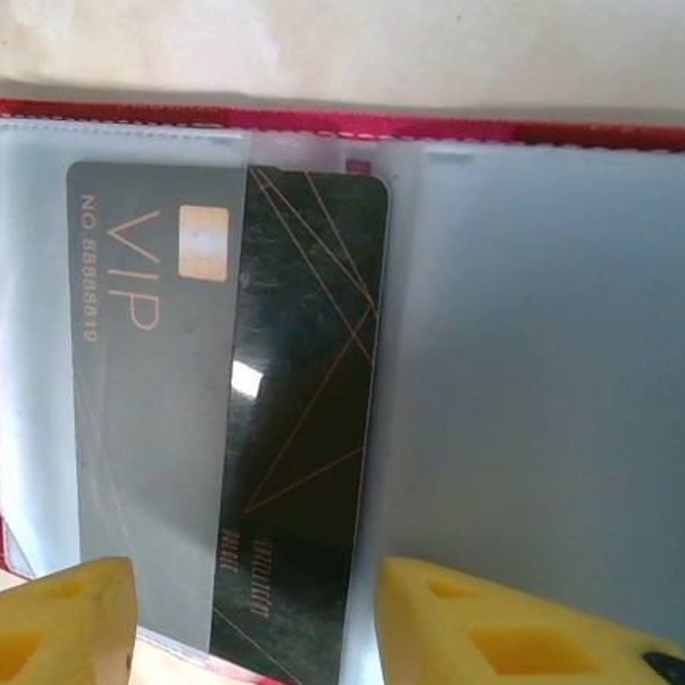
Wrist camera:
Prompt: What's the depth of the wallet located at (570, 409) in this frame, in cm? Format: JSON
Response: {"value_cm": 7.7}

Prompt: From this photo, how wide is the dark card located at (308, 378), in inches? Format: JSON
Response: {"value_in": 0.8}

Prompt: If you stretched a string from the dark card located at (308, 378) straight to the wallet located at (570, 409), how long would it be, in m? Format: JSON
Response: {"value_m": 0.033}

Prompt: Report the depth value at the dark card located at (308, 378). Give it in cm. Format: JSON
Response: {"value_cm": 8.7}

